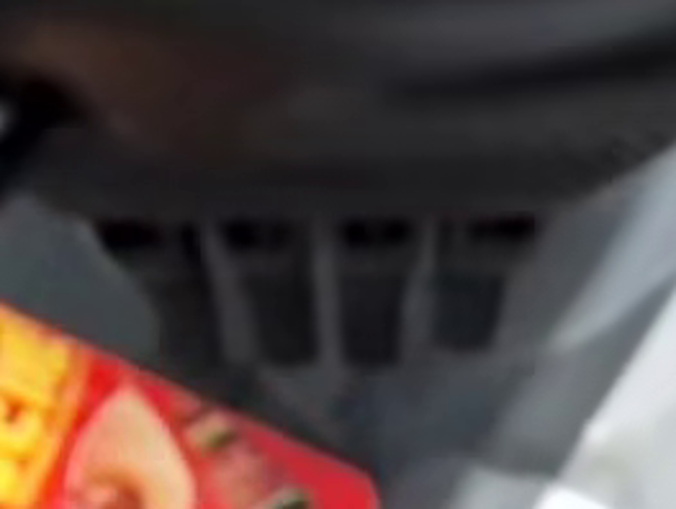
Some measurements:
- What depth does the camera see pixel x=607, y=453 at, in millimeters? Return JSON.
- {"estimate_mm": 197}
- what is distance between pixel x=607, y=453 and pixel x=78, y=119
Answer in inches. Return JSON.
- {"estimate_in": 6.7}
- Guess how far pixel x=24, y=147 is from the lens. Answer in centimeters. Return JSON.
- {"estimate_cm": 7.4}
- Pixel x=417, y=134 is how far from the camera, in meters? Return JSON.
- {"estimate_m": 0.064}
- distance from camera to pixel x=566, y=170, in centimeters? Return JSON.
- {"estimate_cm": 7.2}
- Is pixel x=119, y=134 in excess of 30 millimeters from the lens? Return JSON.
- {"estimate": true}
